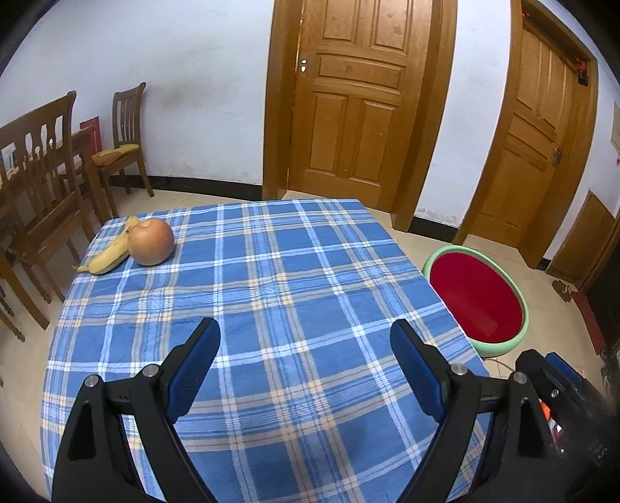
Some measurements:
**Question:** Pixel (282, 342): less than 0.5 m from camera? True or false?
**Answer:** true

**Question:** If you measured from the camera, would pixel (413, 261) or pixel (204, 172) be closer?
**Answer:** pixel (413, 261)

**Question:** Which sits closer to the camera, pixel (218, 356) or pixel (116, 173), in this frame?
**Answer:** pixel (218, 356)

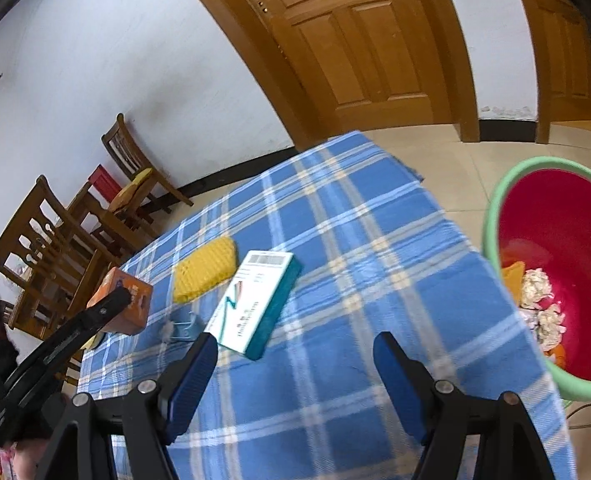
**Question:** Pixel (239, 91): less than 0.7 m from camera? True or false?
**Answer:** false

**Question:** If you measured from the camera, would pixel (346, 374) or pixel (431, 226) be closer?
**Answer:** pixel (346, 374)

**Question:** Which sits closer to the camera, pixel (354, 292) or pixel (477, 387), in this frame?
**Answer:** pixel (477, 387)

